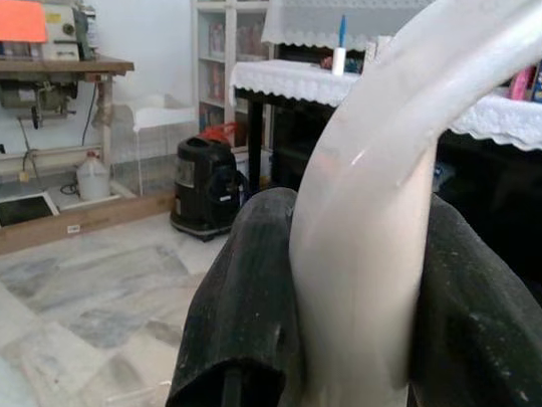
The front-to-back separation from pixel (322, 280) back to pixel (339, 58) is 54.8 inches.
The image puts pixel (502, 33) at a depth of 2.7 inches.
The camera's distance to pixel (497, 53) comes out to 2.7 inches.
